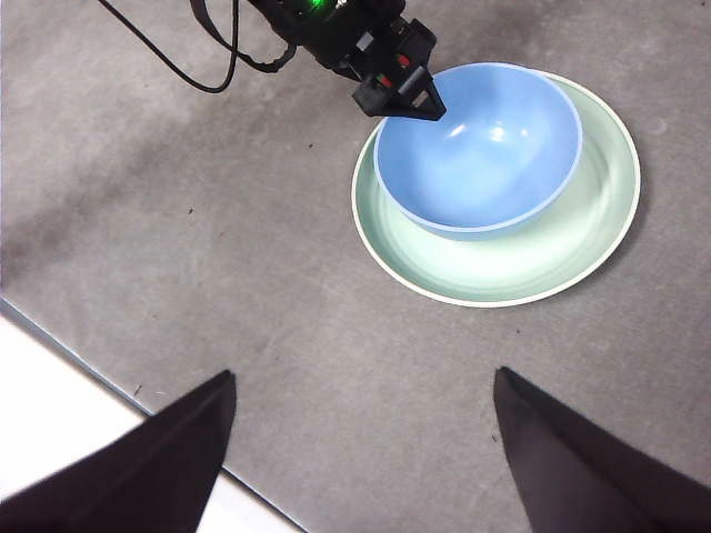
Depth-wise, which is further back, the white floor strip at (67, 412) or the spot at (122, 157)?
spot at (122, 157)
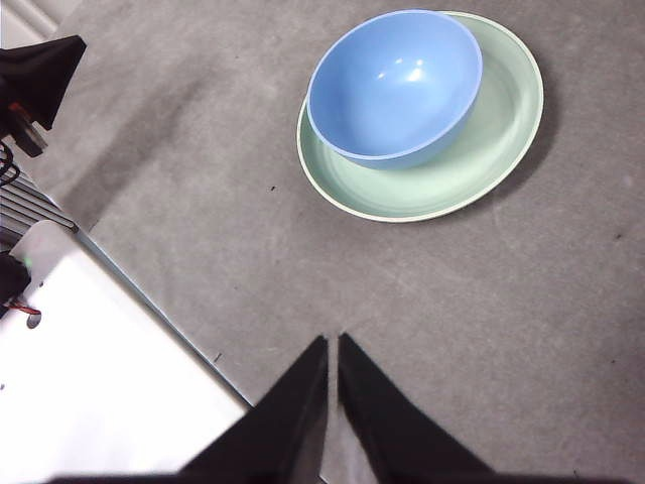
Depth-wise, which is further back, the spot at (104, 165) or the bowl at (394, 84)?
spot at (104, 165)
